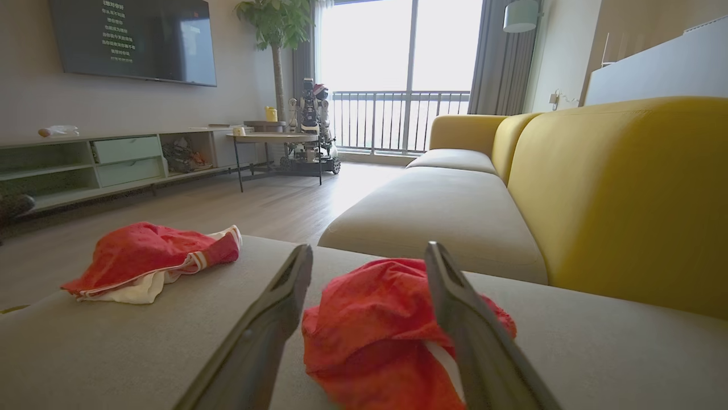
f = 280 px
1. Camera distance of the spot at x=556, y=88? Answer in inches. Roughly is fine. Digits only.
73
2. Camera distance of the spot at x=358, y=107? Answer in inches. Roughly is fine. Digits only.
152
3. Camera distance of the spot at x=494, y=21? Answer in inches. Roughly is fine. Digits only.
114
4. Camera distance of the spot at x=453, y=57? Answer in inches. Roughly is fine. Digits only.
130
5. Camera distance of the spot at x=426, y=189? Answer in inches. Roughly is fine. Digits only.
42
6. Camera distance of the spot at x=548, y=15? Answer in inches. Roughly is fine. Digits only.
93
